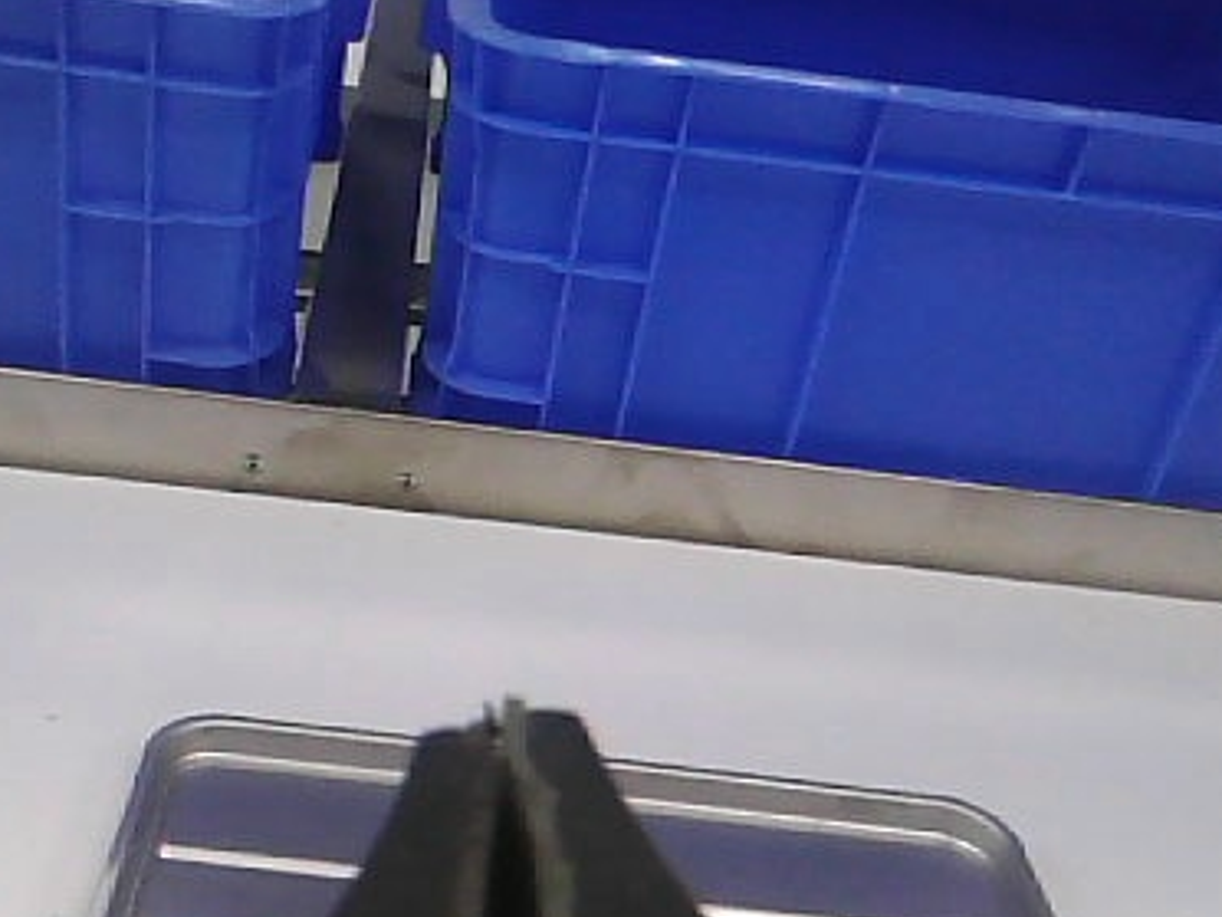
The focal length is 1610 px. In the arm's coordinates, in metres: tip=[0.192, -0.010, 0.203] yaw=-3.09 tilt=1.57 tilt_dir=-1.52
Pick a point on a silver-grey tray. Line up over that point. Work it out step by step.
Silver-grey tray: at (888, 912)
Where the gripper would land: below the picture
Error right in the picture ≈ 0.123 m
Error up in the picture ≈ 0.251 m
Picture right, in the arm's axes = (cos(yaw), sin(yaw)) = (cos(-3.09), sin(-3.09)) = (-0.999, -0.052)
Picture up, in the arm's axes = (-sin(yaw), cos(yaw)) = (0.052, -0.999)
Move = error right × picture right + error up × picture up = 0.123 × (-0.999, -0.052) + 0.251 × (0.052, -0.999) = (-0.110, -0.257) m
Target = tip + move = (0.192, -0.010) + (-0.110, -0.257) = (0.082, -0.267) m
Length of the move = √((-0.110)² + (-0.257)²) = 0.280 m
Lined up before moving (within 0.02 m)? 0.280 ≥ 0.02, so no
